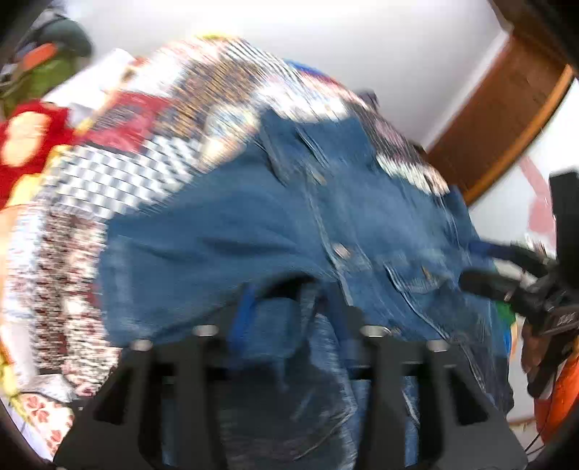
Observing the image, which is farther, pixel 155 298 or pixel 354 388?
pixel 155 298

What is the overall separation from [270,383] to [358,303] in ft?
0.342

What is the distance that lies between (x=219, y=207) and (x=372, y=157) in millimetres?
243

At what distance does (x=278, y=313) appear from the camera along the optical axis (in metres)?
0.172

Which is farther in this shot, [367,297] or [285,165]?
[285,165]

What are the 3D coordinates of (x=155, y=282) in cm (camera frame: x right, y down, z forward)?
(-12.4, 4.6, 17.4)

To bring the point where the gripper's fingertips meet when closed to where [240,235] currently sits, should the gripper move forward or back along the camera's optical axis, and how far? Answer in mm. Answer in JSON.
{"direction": "forward", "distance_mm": 78}

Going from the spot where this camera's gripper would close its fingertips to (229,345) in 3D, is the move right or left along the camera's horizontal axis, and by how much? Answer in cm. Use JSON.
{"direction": "left", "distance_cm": 2.2}

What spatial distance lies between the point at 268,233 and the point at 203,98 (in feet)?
0.951

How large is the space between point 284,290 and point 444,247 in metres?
0.284

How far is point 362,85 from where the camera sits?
4.402 ft

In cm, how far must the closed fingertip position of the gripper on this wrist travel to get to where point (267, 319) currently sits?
5.3

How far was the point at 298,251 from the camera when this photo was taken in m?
0.219

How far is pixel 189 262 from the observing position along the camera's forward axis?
189mm

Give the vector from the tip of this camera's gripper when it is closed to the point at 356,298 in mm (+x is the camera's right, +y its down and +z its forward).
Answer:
(62, 27, 64)

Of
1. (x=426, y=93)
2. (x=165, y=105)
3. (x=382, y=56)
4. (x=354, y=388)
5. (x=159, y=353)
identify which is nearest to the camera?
(x=159, y=353)

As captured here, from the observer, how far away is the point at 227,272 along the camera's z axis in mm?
189

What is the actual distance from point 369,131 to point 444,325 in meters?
0.413

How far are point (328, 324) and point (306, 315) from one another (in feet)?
0.067

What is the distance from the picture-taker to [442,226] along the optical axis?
317mm

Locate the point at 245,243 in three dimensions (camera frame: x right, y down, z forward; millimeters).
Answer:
(-42, 10, 207)

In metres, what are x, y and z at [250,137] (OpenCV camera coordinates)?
(-0.047, -0.114, 0.246)

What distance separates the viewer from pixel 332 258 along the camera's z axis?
8.81 inches

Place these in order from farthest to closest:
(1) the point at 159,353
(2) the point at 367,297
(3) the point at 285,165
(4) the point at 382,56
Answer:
(4) the point at 382,56
(3) the point at 285,165
(2) the point at 367,297
(1) the point at 159,353

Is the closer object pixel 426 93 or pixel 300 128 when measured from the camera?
pixel 300 128

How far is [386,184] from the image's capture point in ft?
1.069

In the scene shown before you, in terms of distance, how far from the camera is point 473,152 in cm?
132.8
